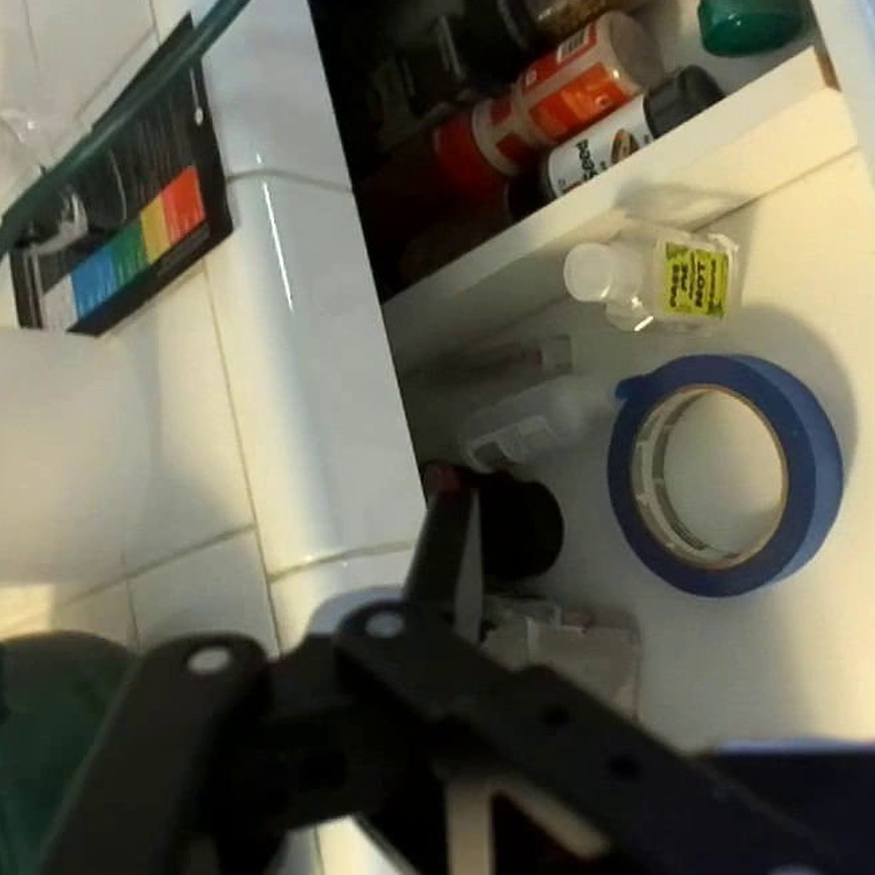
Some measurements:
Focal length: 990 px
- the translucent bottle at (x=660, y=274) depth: 39.9 cm
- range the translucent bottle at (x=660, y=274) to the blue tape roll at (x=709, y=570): 13.1 cm
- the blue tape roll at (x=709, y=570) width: 10.9 cm
